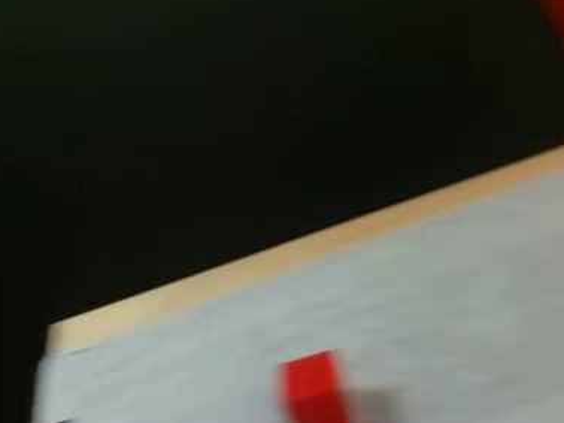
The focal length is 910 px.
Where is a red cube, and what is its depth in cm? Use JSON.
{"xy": [317, 395], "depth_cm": 57.8}
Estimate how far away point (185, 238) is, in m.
1.124
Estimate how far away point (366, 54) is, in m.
1.025
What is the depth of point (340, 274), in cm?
73.5
